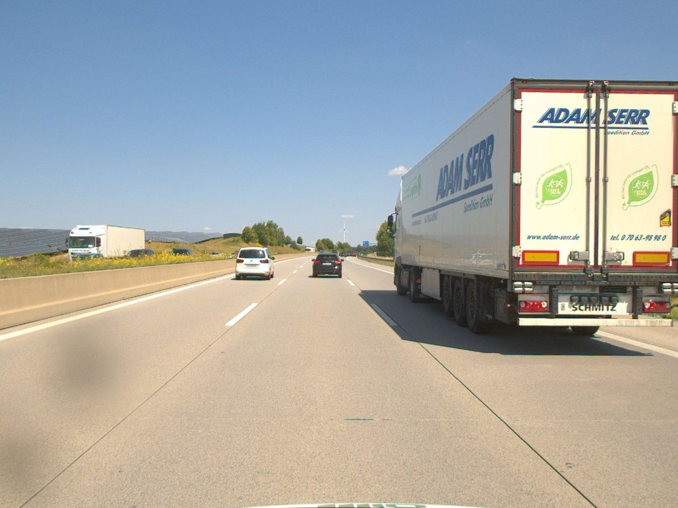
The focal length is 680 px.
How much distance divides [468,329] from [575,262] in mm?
4670

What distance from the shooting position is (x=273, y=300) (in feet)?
69.0

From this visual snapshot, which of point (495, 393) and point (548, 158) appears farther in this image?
point (548, 158)

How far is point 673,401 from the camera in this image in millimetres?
7233

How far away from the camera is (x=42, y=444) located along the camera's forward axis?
5.35m

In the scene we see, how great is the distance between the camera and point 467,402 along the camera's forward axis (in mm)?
7074

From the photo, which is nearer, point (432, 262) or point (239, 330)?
point (239, 330)

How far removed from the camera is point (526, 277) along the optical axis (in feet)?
31.7

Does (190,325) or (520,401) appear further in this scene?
(190,325)

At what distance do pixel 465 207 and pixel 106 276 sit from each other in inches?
443

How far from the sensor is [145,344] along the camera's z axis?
11.0 metres

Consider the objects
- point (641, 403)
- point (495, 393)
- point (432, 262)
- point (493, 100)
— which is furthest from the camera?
point (432, 262)

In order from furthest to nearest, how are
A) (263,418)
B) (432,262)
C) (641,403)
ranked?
1. (432,262)
2. (641,403)
3. (263,418)

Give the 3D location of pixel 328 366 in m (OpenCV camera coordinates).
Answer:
(-0.14, 1.44, 9.23)

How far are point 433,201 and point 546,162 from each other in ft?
26.0

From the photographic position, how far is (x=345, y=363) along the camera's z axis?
9386 millimetres

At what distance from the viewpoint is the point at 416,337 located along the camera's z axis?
40.5 ft

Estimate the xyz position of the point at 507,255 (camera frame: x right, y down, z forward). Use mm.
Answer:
(2597, 22, 10585)

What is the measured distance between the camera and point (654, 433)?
5.90 metres

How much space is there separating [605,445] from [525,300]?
4.43 meters

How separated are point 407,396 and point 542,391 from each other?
1.54 meters

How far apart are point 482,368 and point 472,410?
2426 mm

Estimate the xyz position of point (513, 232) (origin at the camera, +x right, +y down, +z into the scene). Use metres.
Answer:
(2.60, -0.30, 10.20)
